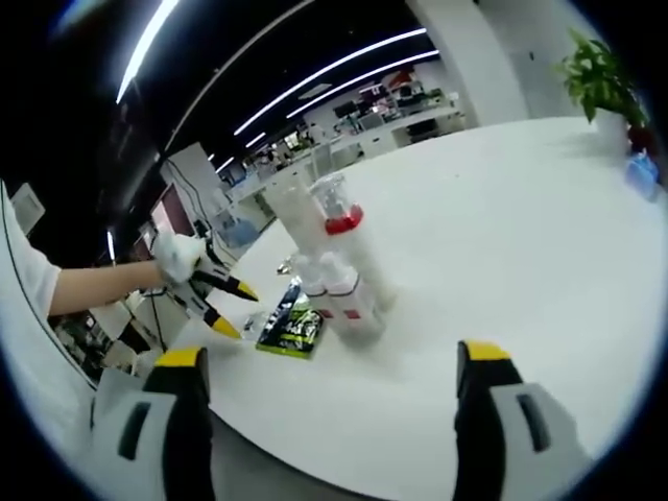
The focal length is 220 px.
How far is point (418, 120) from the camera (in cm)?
200.5
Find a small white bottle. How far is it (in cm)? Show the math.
Location: (351, 296)
Opposite edges: (333, 302), (366, 286)
Apparent size = √((366 − 333)² + (302 − 286)²) = 37 px
Real size ≈ 3.6 cm
Distance from the camera = focal length × real size ÷ apparent size = 220 × 3.6 ÷ 37 = 21.4 cm
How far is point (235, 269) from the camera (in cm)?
66.5
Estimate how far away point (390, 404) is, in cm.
15.9
